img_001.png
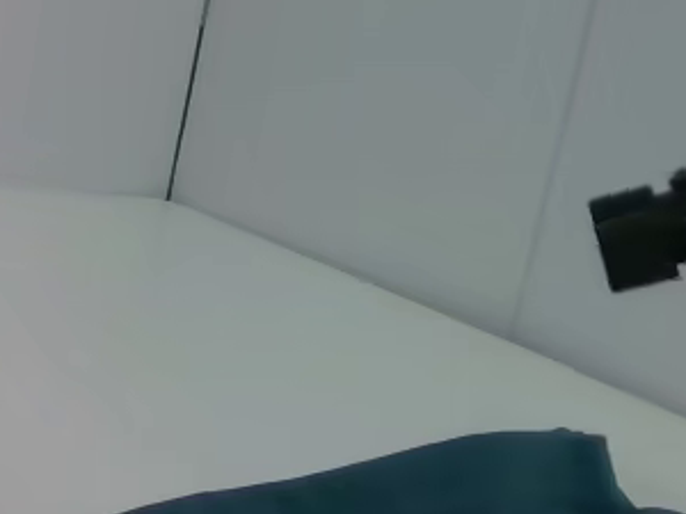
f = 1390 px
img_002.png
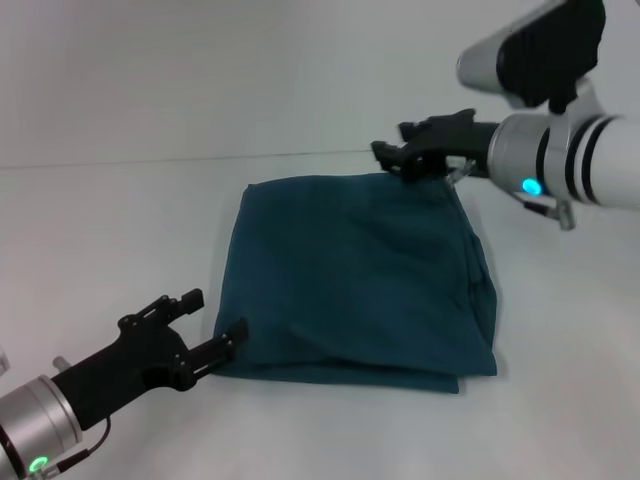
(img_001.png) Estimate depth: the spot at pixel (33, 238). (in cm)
Approximately 97.6cm.
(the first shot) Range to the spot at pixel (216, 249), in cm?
I'd say 110.1cm.
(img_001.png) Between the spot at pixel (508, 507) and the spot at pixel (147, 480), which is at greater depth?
The spot at pixel (147, 480) is deeper.
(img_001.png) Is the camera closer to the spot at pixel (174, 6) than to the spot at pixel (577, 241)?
no
